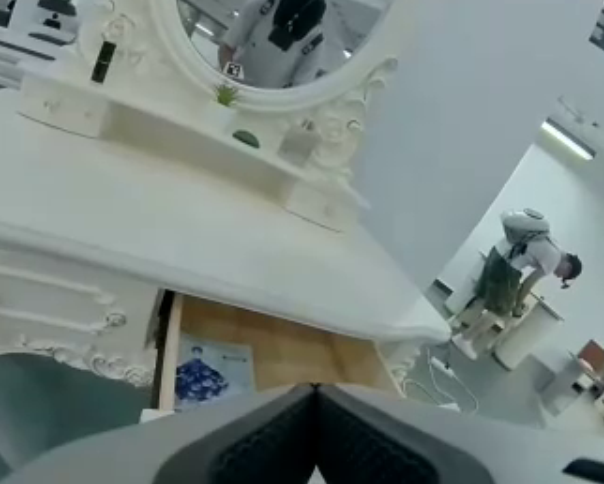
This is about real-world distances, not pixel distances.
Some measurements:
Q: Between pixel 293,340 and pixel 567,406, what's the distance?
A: Around 3.61 metres
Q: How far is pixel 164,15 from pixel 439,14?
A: Around 0.78 metres
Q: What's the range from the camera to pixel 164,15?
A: Around 0.44 metres
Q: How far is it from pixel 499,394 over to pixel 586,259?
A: Around 2.16 metres
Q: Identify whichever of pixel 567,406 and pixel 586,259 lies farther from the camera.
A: Pixel 586,259
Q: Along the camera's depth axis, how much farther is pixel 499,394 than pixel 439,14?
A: Around 1.27 metres
